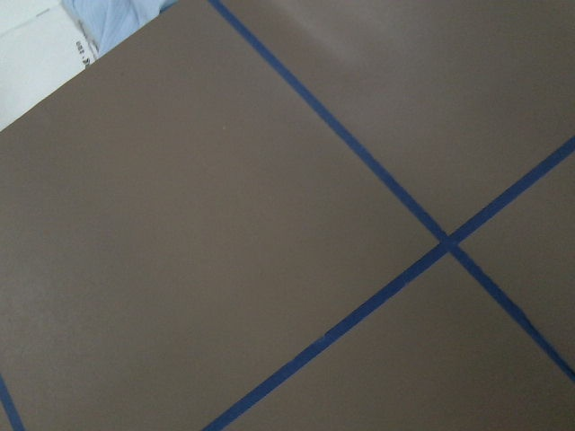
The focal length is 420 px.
What distance separates point (102,182) from point (367,95) in mm? Return JSON.
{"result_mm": 284}
how far away is point (537,13) from the camera in this shot
(Unit: mm) Return JSON.
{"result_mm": 403}
Report the depth value at point (400,102). (Unit: mm) Return JSON.
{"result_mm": 402}
Let me know whether point (97,401) is farther from the camera than 200 millimetres. Return JSON.
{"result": true}
How far back from the lens is point (68,28) in mm? Return JSON.
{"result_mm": 637}
What's the range from the camera to point (102,182) in mm? Return JSON.
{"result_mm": 435}
I'm wondering how far point (68,28) is from point (97,401). (Unit: mm) Return JSON.
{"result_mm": 552}
